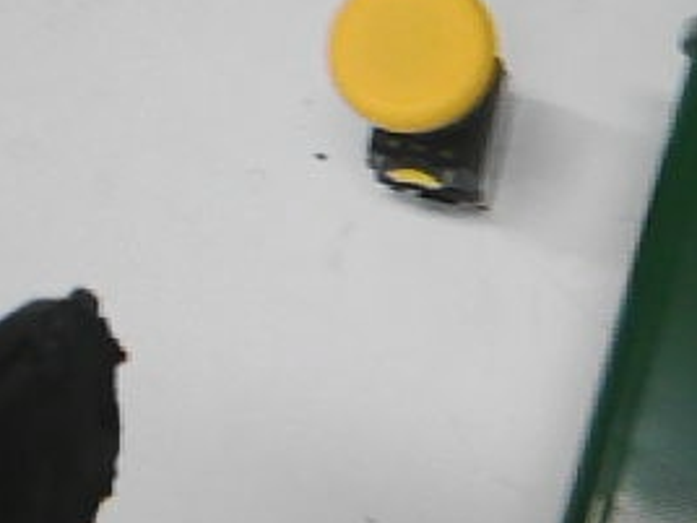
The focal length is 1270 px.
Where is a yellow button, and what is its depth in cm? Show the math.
Position in the image: (412, 45)
Endpoints: (331, 50), (495, 50)
Span in pixels = 495 - 331 = 164 px
Physical span ~ 3.6 cm
Distance = focal length * physical span / span in pixels = 1270 * 3.6 / 164 = 27.9 cm
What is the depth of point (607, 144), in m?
0.344
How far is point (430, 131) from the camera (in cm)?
30.7
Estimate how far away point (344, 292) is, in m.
0.336
